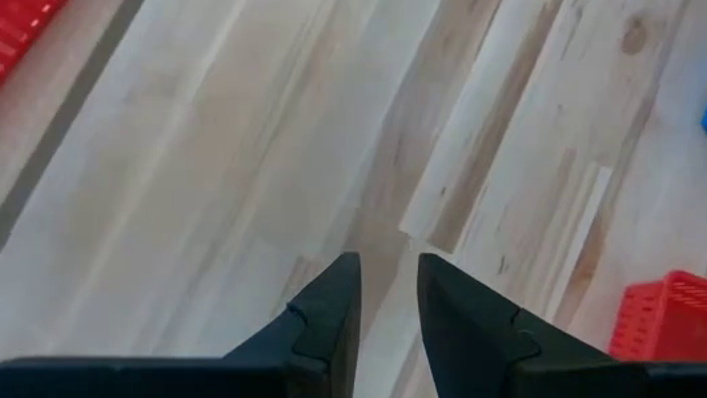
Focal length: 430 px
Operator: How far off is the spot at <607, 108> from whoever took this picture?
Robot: Approximately 13.2 inches.
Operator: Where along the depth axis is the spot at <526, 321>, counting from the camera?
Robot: Looks like 2.7 inches.
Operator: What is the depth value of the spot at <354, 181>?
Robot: That's 12.5 inches.
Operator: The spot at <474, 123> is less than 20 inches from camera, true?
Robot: Yes.
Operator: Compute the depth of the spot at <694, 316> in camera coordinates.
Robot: Depth: 12.2 inches.
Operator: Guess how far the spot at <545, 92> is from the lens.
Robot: It's roughly 13.1 inches from the lens.
